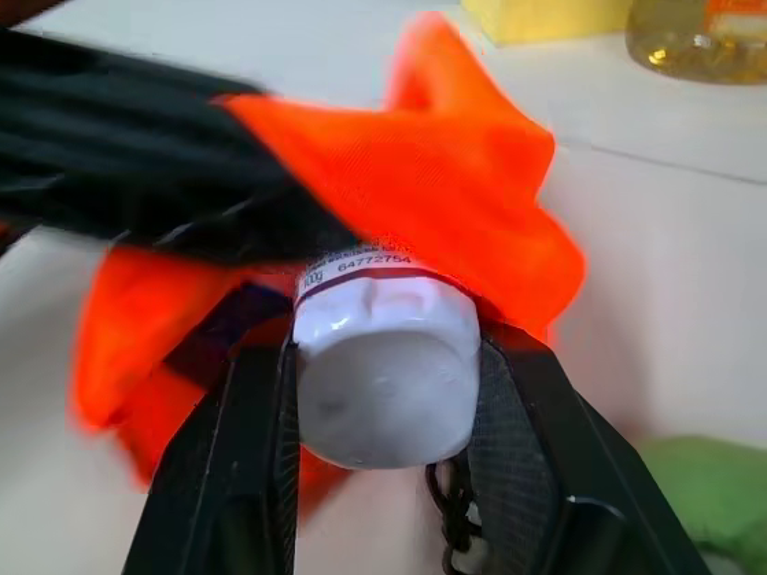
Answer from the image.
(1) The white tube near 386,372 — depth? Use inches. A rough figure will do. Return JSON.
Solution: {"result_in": 3}
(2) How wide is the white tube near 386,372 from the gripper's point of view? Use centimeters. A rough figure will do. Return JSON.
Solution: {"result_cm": 3}
